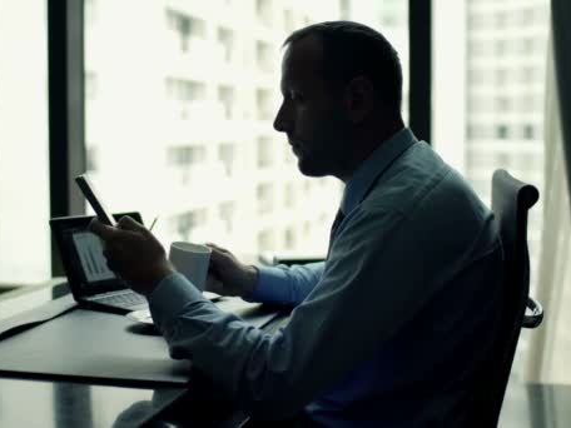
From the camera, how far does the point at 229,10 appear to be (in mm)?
2802

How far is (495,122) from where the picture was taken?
2636 millimetres

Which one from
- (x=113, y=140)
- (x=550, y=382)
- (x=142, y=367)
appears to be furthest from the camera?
(x=113, y=140)

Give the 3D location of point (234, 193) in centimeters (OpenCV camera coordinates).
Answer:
(-19, -8, 290)

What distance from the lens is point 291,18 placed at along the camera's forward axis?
2764 mm

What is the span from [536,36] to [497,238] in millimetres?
1681

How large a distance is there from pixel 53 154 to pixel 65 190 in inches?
5.1

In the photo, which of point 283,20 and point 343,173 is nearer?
point 343,173

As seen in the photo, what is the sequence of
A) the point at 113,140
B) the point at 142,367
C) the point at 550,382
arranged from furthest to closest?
the point at 113,140 → the point at 550,382 → the point at 142,367

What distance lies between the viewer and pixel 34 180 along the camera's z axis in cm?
291

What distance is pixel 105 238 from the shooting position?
1118 millimetres

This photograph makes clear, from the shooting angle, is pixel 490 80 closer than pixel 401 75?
No

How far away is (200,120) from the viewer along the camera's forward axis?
2859 mm

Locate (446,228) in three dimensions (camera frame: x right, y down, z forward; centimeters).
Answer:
(20, 2, 101)

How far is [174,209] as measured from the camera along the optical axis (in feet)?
9.48

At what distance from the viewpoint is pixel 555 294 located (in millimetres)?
2429

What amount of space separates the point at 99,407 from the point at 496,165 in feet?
6.52

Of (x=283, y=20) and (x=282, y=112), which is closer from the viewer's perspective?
(x=282, y=112)

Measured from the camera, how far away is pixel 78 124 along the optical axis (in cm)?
271

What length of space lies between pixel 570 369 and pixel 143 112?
167 centimetres

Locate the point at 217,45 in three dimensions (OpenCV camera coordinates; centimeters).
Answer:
(-24, -60, 282)

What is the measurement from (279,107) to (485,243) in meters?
0.41

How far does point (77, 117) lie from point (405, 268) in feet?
6.48
